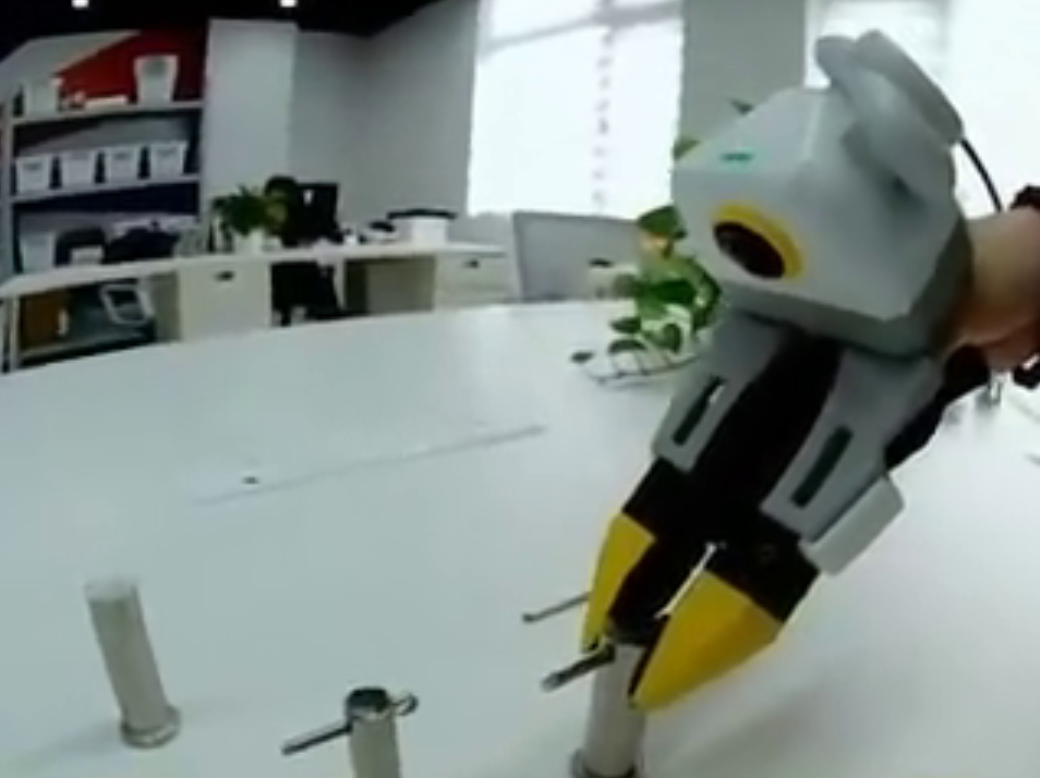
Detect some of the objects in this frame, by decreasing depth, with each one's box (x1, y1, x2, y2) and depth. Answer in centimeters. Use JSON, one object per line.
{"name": "white storage bin", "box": [98, 144, 144, 186], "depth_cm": 401.4}
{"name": "white storage bin", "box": [134, 56, 180, 105], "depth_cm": 395.8}
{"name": "white storage bin", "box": [56, 150, 98, 190], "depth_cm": 382.7}
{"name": "green potted plant", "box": [213, 186, 281, 252], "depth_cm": 307.5}
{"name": "green potted plant", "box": [572, 203, 719, 376], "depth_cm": 77.8}
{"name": "silver metal cylinder", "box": [85, 579, 180, 749], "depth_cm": 20.4}

